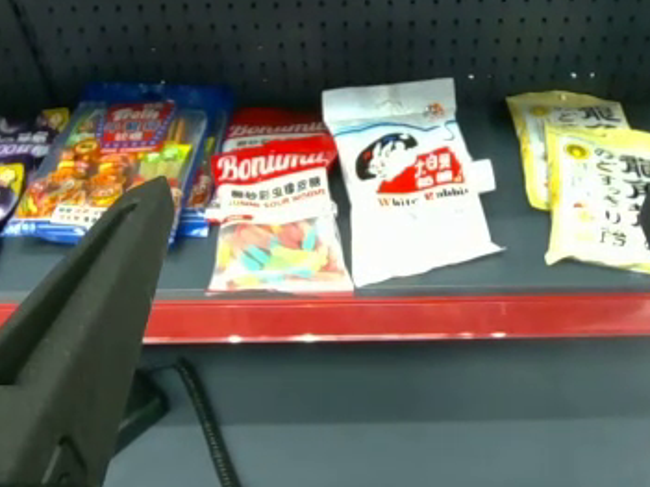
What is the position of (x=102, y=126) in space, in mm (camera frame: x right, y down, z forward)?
(-232, -123, 656)

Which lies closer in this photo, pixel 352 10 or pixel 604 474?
pixel 352 10

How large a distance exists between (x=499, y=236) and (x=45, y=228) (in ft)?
1.373

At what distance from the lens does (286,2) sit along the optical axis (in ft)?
2.110

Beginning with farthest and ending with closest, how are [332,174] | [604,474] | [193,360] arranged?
[193,360] → [604,474] → [332,174]

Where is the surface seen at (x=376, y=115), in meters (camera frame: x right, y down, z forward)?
(0.055, -0.131, 0.623)

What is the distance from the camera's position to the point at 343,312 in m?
0.539

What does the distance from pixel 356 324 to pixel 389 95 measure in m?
0.247

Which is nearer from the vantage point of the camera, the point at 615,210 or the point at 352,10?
the point at 615,210

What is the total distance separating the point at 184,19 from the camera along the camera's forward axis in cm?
66.3

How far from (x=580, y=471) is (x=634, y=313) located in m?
0.364

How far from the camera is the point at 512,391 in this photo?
87.2 centimetres

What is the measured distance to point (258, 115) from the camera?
2.326ft

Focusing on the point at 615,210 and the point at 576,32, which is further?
the point at 576,32

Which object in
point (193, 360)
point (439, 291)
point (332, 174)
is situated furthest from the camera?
point (193, 360)

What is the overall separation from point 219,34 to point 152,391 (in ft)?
1.642

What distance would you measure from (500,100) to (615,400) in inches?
18.49

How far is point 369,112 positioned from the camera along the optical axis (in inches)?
24.59

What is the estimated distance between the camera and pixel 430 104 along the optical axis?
0.630 metres

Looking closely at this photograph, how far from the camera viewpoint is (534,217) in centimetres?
58.4

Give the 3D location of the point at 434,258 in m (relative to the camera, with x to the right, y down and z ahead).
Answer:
(0.099, 0.014, 0.544)

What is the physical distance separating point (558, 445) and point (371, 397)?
26.5cm

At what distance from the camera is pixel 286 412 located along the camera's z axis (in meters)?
0.876
